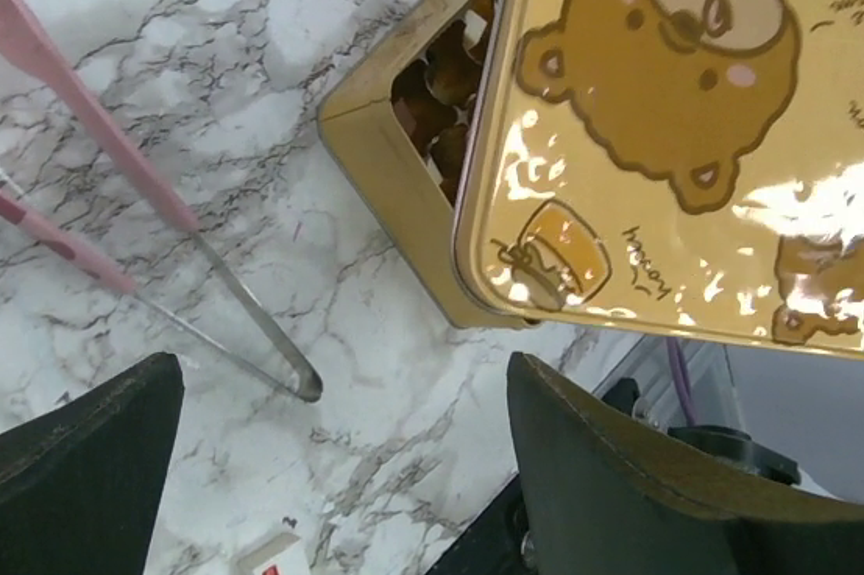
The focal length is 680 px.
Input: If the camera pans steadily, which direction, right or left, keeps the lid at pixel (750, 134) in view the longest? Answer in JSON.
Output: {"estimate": "right"}
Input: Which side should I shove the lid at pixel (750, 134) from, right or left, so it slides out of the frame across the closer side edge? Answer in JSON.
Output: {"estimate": "left"}
